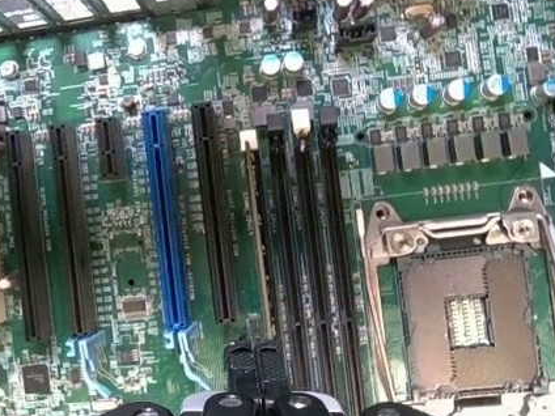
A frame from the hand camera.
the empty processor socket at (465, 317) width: 0.048 metres
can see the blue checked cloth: no
